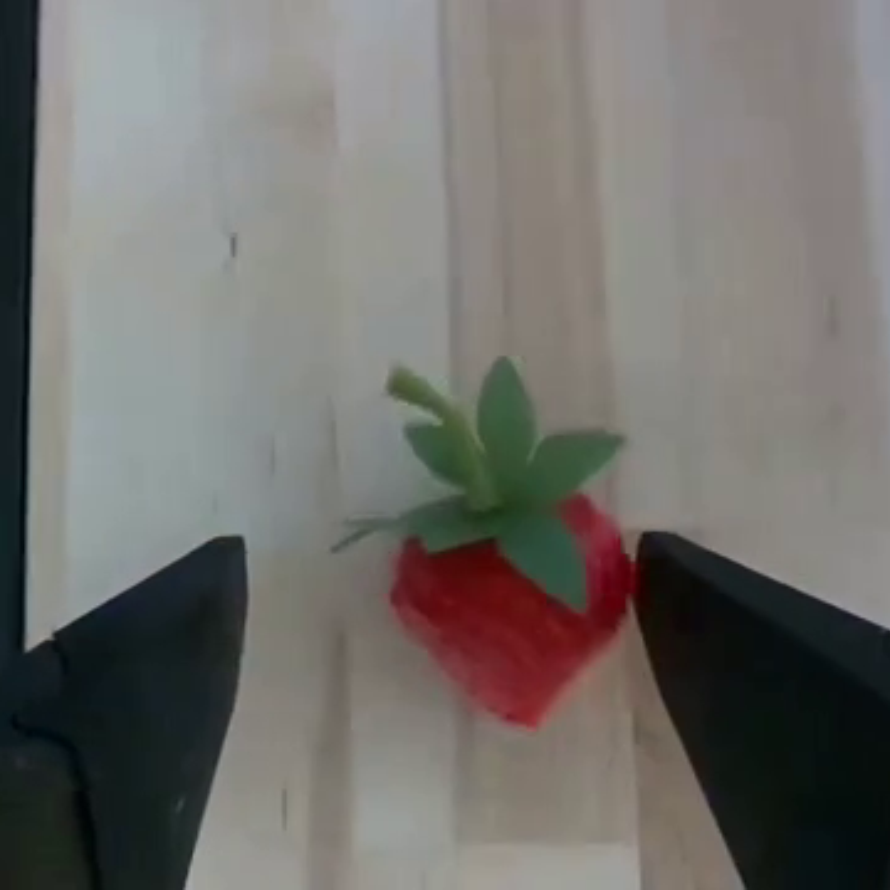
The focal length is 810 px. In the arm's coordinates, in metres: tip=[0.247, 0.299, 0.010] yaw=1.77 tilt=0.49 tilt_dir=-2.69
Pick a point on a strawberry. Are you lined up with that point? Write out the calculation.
Strawberry: at (512, 569)
Spot straight below the gripper: (462, 576)
Offset right in the picture ≈ 0.007 m
Offset up in the picture ≈ 0.002 m
Picture right, in the arm's axes = (cos(yaw), sin(yaw)) = (cos(1.77), sin(1.77)) = (-0.198, 0.980)
Picture up, in the arm's axes = (-sin(yaw), cos(yaw)) = (-0.980, -0.198)
Move = offset right · picture right + offset up · picture up = 0.007 · (-0.198, 0.980) + 0.002 · (-0.980, -0.198) = (-0.003, 0.006) m
Goal = tip + move = (0.247, 0.299) + (-0.003, 0.006) = (0.244, 0.305) m
Distance to move = √((-0.003)² + 0.006²) = 0.007 m
Lined up (within 0.02 m)? 0.007 < 0.02, so yes
